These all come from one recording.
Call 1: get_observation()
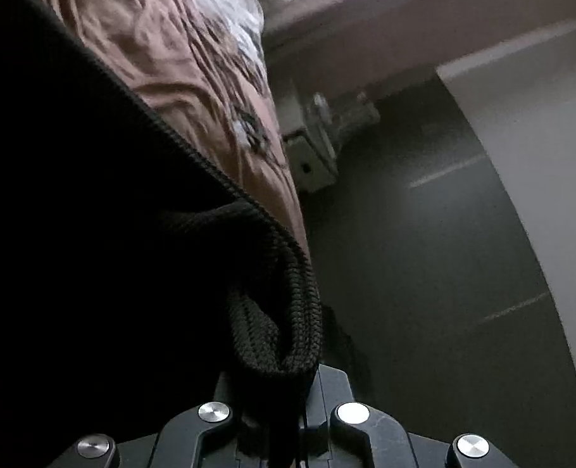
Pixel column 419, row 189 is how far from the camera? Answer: about 1.73 m
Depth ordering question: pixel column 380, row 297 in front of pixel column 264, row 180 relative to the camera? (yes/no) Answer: no
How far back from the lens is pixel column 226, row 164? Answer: about 0.69 m
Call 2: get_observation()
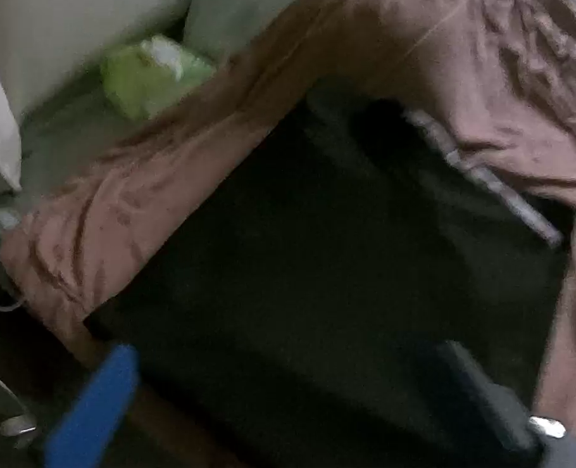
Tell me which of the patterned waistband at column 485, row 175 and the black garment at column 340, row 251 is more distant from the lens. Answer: the patterned waistband
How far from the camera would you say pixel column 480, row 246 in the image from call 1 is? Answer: about 1.53 m
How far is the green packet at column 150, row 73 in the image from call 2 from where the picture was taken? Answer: about 0.36 m
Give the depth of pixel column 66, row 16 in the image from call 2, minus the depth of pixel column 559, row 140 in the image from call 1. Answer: -1.19 m
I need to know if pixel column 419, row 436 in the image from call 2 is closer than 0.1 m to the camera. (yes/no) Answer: no
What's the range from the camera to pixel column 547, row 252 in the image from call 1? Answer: about 1.40 m
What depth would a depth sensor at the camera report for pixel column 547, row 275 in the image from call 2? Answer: about 0.26 m
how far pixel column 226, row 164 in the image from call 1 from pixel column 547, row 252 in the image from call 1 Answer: about 1.43 m
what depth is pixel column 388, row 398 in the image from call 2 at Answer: about 0.21 m
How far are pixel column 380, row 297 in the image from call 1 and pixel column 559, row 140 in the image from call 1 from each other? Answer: about 1.18 m
